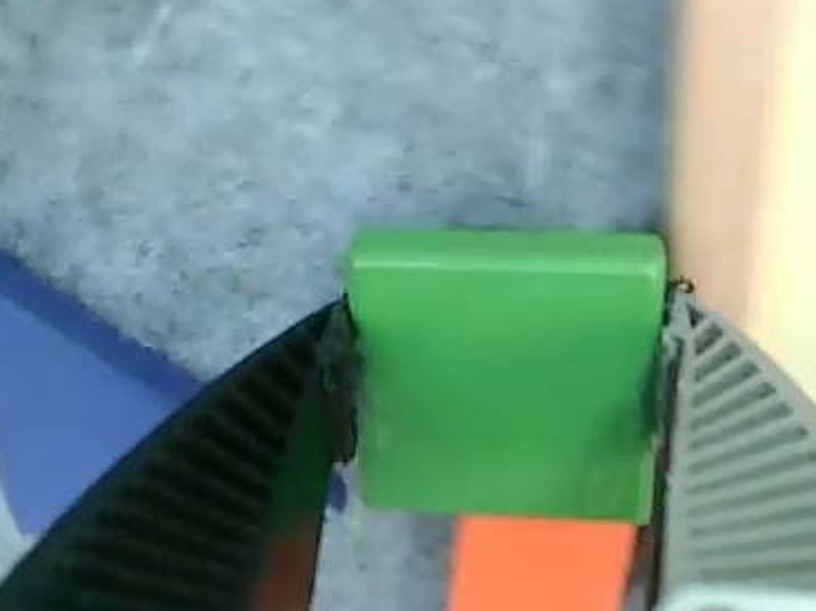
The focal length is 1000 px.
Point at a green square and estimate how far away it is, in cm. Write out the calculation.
Pixel: (505, 341)
Endpoints: (365, 367), (650, 378)
Size in pixels = √((650 − 365)² + (378 − 367)²) = 285 px
Real size ≈ 3.4 cm
Distance from the camera = focal length × real size / size in pixels = 1000 × 3.4 / 285 = 11.9 cm
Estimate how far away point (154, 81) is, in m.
0.121
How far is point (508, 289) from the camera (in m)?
0.116
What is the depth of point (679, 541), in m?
0.085
